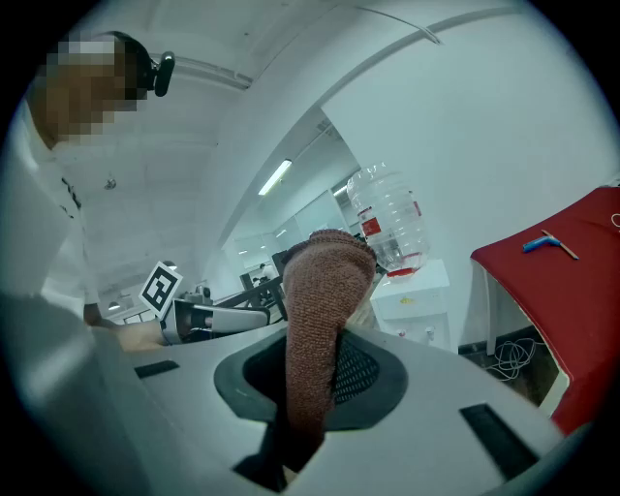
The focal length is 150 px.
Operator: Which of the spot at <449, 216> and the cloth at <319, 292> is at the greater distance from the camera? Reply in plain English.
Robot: My answer is the spot at <449, 216>.
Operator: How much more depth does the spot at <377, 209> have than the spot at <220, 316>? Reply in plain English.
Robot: Something like 324 mm.
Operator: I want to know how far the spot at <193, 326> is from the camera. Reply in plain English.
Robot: It's 145 mm away.
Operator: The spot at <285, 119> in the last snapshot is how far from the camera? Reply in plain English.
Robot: Looks like 1022 mm.
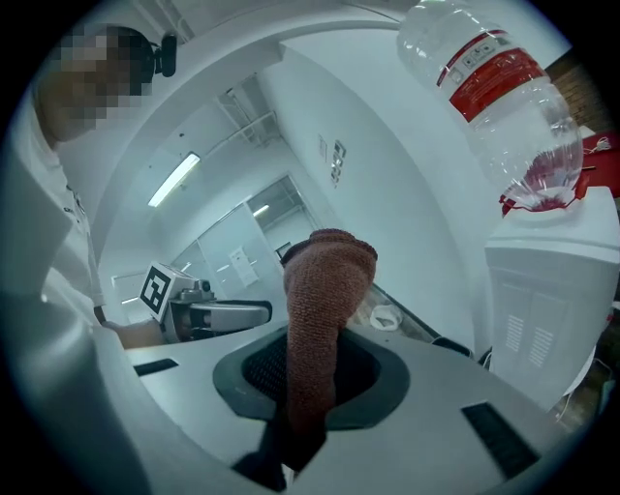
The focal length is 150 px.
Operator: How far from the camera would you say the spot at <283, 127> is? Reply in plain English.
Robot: 1647 mm, roughly.
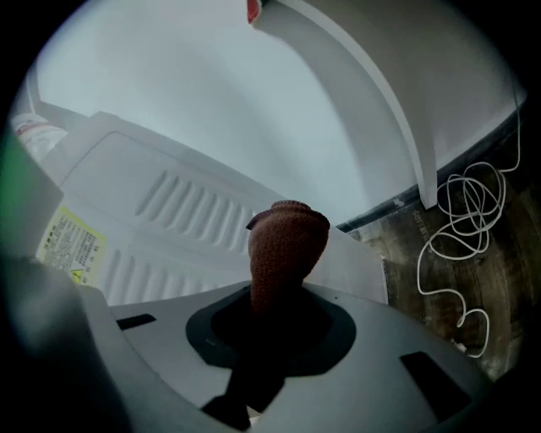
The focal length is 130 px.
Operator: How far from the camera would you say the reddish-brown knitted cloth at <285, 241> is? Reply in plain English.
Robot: Estimated at 62 mm.
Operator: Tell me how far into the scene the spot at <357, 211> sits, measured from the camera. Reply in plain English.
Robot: Roughly 462 mm.
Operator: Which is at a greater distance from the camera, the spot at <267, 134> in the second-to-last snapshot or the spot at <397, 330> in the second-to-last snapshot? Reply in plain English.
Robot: the spot at <267, 134> in the second-to-last snapshot
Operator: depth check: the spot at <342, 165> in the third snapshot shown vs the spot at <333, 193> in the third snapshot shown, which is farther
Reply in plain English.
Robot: It would be the spot at <333, 193> in the third snapshot shown.
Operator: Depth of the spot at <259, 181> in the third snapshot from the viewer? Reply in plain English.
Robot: The depth is 393 mm.
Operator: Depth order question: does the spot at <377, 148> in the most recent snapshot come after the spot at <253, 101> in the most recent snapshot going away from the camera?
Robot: yes
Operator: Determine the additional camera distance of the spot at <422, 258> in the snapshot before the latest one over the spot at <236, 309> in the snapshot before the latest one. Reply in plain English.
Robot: It's 475 mm farther away.
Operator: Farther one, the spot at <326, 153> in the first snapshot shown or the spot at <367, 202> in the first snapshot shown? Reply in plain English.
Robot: Farther: the spot at <326, 153> in the first snapshot shown
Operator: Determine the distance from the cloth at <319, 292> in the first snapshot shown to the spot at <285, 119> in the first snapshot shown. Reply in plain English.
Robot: approx 1542 mm
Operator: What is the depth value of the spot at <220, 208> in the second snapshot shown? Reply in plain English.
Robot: Close to 2313 mm.
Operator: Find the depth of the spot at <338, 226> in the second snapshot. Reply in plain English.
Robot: About 2238 mm.
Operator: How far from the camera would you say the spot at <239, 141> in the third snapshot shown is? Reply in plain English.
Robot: 287 mm, roughly.
